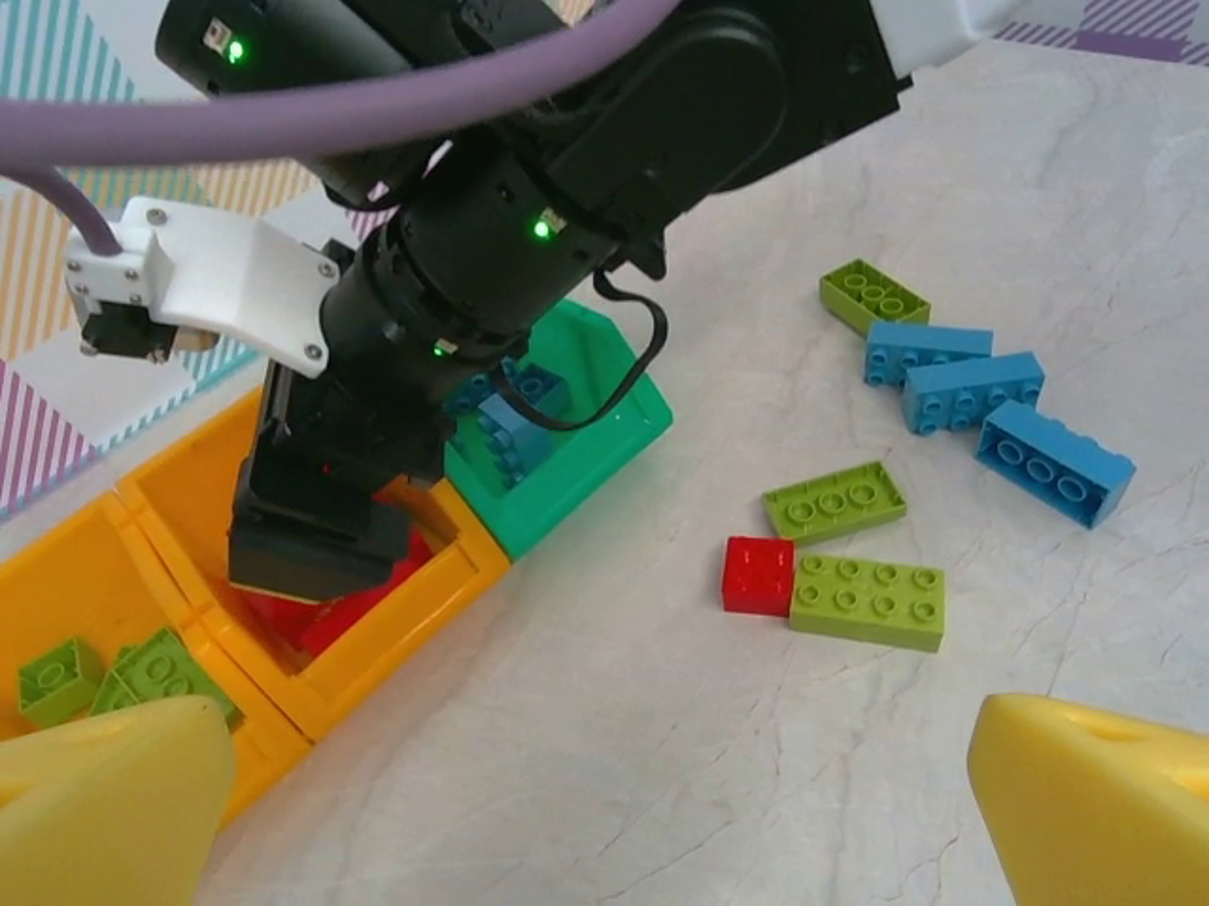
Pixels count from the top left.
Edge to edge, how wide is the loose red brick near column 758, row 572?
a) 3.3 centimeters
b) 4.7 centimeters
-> a)
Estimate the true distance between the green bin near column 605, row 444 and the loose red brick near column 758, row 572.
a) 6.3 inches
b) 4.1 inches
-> b)
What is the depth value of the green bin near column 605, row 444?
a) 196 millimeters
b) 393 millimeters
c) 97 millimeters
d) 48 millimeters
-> b)
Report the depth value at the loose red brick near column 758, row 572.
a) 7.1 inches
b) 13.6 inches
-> b)
